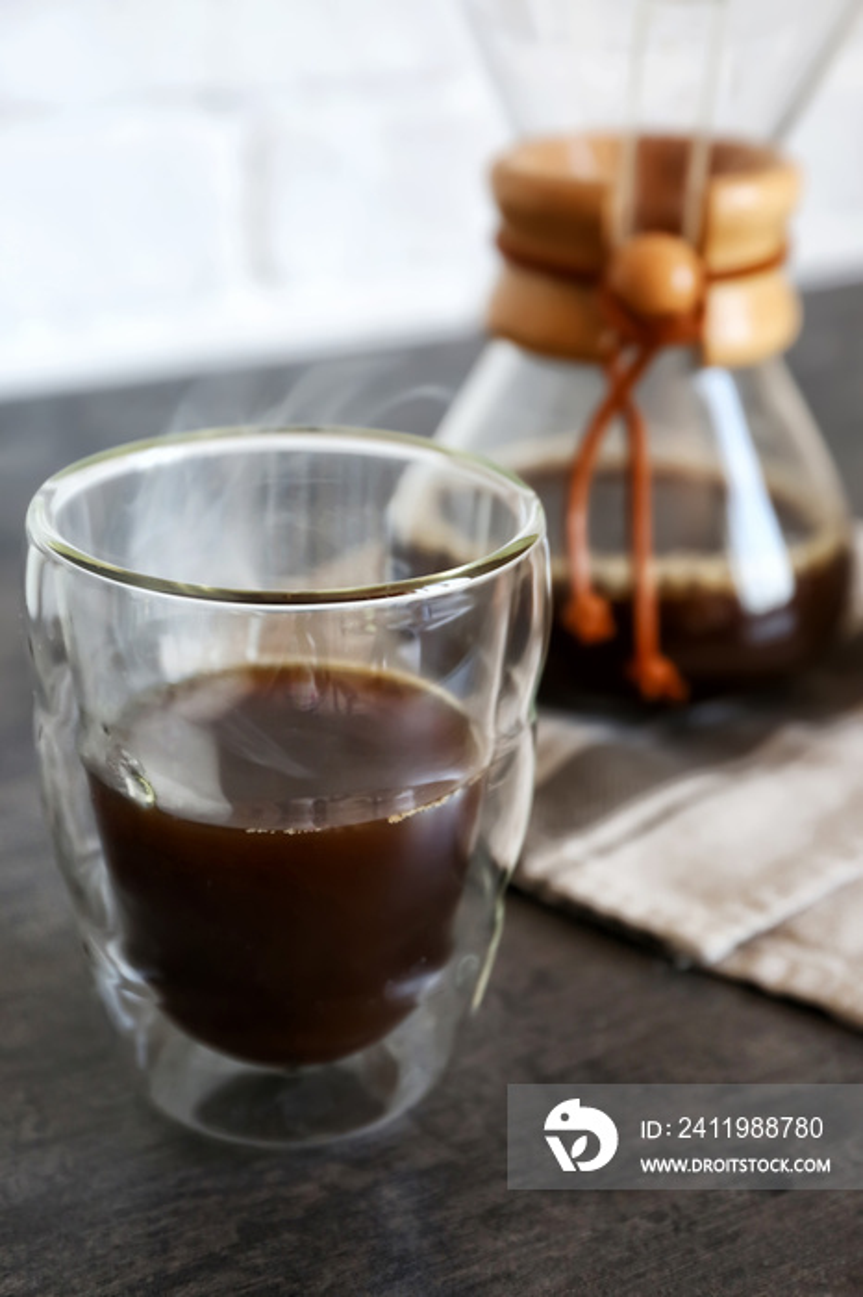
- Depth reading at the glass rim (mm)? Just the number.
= 367
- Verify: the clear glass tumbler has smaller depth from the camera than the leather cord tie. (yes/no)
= yes
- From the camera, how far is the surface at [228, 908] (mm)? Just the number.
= 390
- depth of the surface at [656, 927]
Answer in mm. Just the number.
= 461
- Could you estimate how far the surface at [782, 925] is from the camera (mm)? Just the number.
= 464
